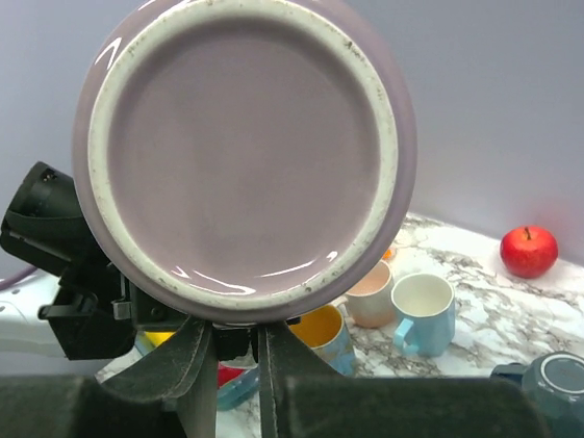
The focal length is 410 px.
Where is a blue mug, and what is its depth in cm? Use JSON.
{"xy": [422, 297], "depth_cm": 58.7}
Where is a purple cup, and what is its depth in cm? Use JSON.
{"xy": [246, 127], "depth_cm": 8.7}
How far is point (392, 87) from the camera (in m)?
0.084
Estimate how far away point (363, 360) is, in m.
0.646
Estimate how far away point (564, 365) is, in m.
0.429
